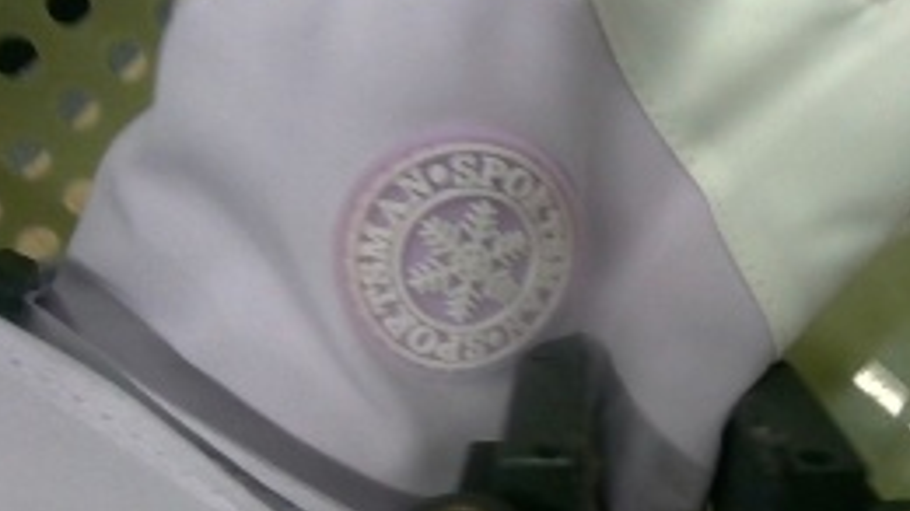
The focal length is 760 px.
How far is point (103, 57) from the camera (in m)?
0.164
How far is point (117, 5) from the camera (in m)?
0.160
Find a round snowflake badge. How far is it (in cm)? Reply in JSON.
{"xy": [463, 218], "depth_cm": 9.2}
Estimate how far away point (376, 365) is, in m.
0.092
